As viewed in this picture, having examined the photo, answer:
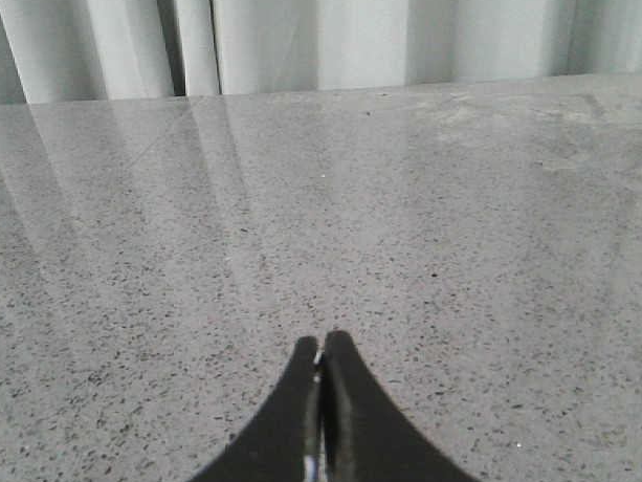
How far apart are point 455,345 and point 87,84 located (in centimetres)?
64.1

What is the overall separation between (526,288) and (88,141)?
0.436 m

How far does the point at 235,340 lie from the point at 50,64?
0.578 meters

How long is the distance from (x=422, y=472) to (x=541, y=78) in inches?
25.35

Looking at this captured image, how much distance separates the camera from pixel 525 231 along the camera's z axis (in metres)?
0.309

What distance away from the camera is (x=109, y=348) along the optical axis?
0.242 meters

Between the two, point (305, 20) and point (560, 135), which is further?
point (305, 20)

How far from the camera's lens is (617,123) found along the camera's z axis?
46.3 cm

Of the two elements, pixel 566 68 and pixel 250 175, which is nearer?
pixel 250 175

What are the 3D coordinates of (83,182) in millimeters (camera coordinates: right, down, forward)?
(-193, -47, 421)

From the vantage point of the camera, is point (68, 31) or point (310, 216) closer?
point (310, 216)

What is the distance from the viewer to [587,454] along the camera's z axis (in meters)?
0.178

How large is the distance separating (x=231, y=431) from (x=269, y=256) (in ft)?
0.406

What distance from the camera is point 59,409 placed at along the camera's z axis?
212 mm

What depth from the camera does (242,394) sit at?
0.211 metres

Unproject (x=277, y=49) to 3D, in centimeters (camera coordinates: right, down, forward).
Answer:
(-5.3, -23.3, 62.6)

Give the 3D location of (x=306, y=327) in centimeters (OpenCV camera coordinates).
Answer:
(-0.7, 4.1, 24.5)

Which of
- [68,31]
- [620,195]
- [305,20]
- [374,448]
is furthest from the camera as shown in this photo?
[68,31]

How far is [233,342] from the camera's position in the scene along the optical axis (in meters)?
0.240

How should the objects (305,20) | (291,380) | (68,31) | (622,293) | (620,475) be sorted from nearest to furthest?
(291,380)
(620,475)
(622,293)
(305,20)
(68,31)

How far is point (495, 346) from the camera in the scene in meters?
0.226

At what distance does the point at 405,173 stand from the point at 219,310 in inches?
7.81

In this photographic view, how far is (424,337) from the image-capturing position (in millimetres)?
233
